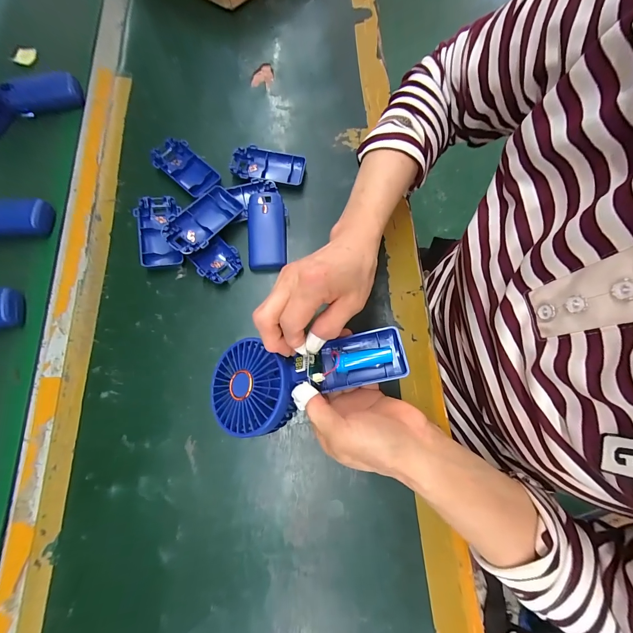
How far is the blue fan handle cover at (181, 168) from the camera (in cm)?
38.9
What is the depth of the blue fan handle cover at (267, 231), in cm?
36.3
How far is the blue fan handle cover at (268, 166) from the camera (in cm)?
38.9
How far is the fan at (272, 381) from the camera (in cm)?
26.6
